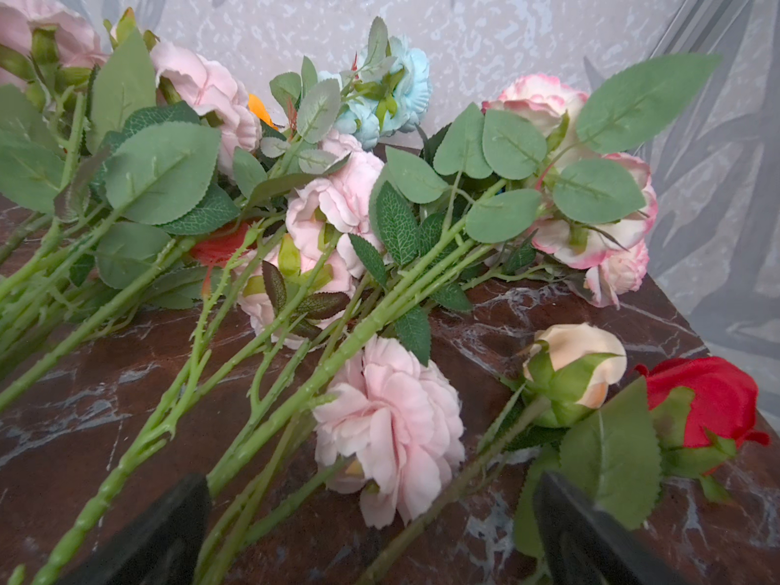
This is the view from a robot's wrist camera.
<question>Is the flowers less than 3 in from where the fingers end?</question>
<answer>No.</answer>
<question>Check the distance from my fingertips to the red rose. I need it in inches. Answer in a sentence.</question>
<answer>Distance from the claw tips to the red rose is estimated at 7.4 in.</answer>
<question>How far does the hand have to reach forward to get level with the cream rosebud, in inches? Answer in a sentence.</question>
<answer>In the gripper's forward direction, the gap from the tips to the cream rosebud measures 2.9 in.</answer>
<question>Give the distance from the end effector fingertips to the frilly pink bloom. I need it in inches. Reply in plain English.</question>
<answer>Straight-line range from the fingertips to the frilly pink bloom: 1.6 in.</answer>
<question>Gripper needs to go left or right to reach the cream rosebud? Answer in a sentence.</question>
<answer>To line up with the cream rosebud, the gripper must shift right.</answer>
